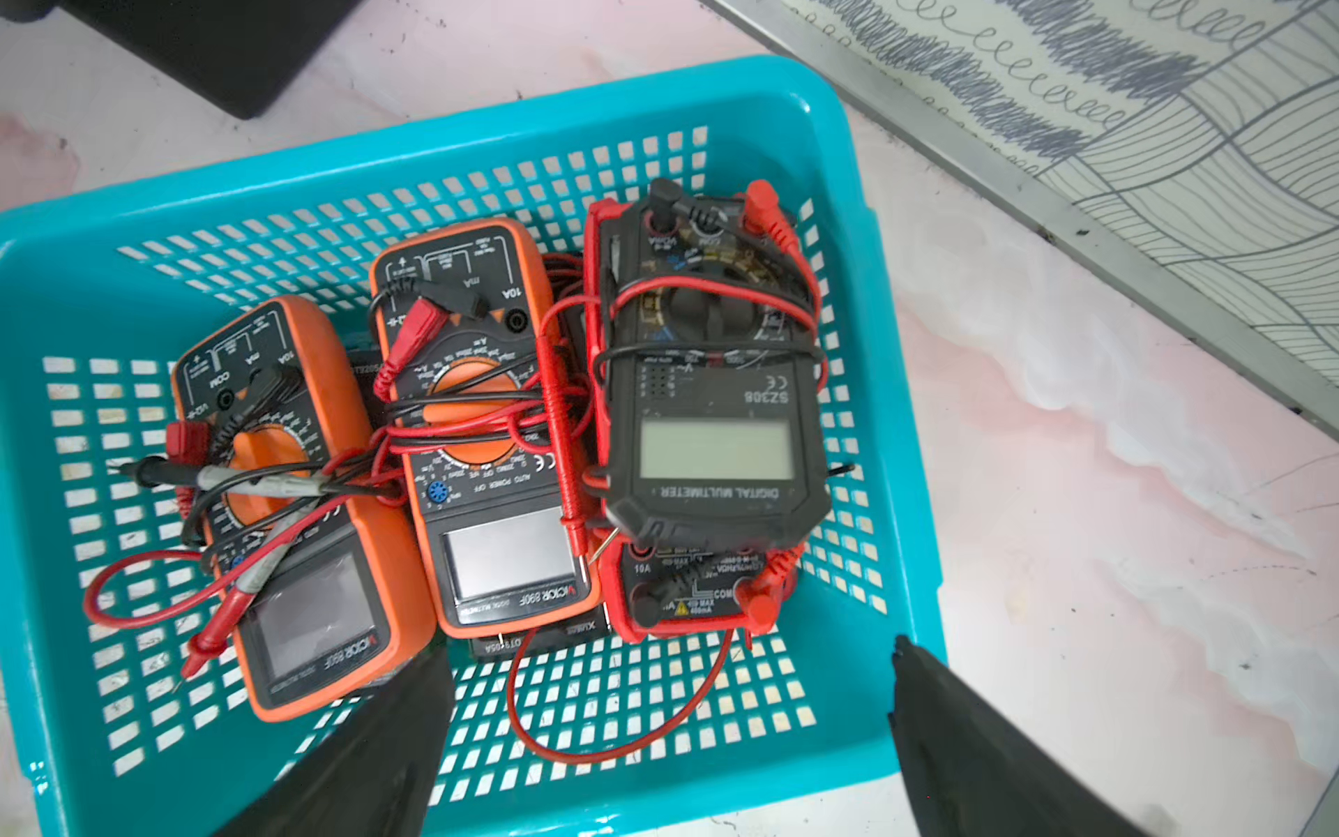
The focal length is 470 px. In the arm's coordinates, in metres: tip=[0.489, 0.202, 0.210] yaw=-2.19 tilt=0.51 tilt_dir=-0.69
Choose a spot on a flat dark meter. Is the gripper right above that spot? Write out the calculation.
Flat dark meter: pixel (536, 642)
Where the gripper would land: (656, 559)
Error right in the picture ≈ -0.062 m
Error up in the picture ≈ -0.059 m
Picture right, in the arm's axes = (cos(yaw), sin(yaw)) = (cos(-2.19), sin(-2.19)) = (-0.580, -0.814)
Picture up, in the arm's axes = (-sin(yaw), cos(yaw)) = (0.814, -0.580)
Move = error right · picture right + error up · picture up = -0.062 · (-0.580, -0.814) + (-0.059) · (0.814, -0.580) = (-0.012, 0.085) m
Goal = tip + move = (0.489, 0.202) + (-0.012, 0.085) = (0.477, 0.287) m
Distance to move = √((-0.012)² + 0.085²) = 0.086 m
Lined up (within 0.02 m)? 0.086 ≥ 0.02, so no
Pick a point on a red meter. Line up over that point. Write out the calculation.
Red meter: pixel (689, 602)
Where the gripper would land: (656, 559)
Error right in the picture ≈ 0.013 m
Error up in the picture ≈ -0.015 m
Picture right, in the arm's axes = (cos(yaw), sin(yaw)) = (cos(-2.19), sin(-2.19)) = (-0.580, -0.814)
Picture up, in the arm's axes = (-sin(yaw), cos(yaw)) = (0.814, -0.580)
Move = error right · picture right + error up · picture up = 0.013 · (-0.580, -0.814) + (-0.015) · (0.814, -0.580) = (-0.020, -0.002) m
Goal = tip + move = (0.489, 0.202) + (-0.020, -0.002) = (0.469, 0.200) m
Distance to move = √((-0.020)² + (-0.002)²) = 0.02010 m
Lined up before moving (within 0.02 m)? 0.02010 ≥ 0.02, so no
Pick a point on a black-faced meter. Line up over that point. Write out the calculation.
Black-faced meter: pixel (712, 406)
Where the gripper would land: (656, 559)
Error right in the picture ≈ 0.016 m
Error up in the picture ≈ 0.054 m
Picture right, in the arm's axes = (cos(yaw), sin(yaw)) = (cos(-2.19), sin(-2.19)) = (-0.580, -0.814)
Picture up, in the arm's axes = (-sin(yaw), cos(yaw)) = (0.814, -0.580)
Move = error right · picture right + error up · picture up = 0.016 · (-0.580, -0.814) + 0.054 · (0.814, -0.580) = (0.035, -0.044) m
Goal = tip + move = (0.489, 0.202) + (0.035, -0.044) = (0.524, 0.158) m
Distance to move = √(0.035² + (-0.044)²) = 0.056 m
Lined up before moving (within 0.02 m)? 0.056 ≥ 0.02, so no
